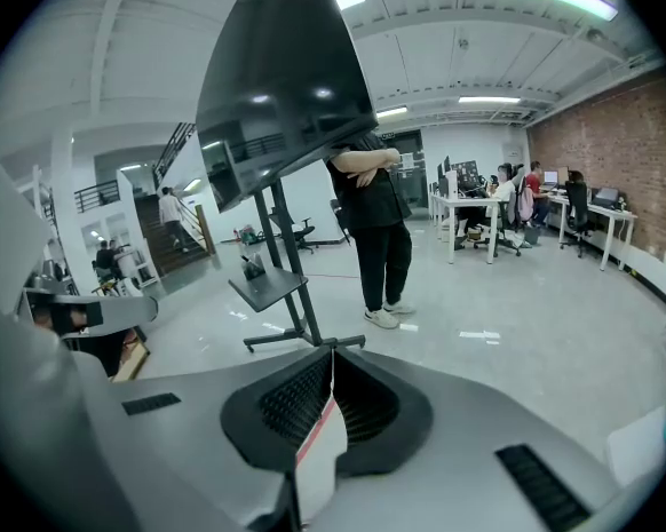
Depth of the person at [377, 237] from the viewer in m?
0.895 m
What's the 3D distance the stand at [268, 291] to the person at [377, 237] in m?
0.601 m
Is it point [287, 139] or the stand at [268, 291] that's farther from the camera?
The stand at [268, 291]
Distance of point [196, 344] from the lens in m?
1.245 m
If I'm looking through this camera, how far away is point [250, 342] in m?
1.093 m
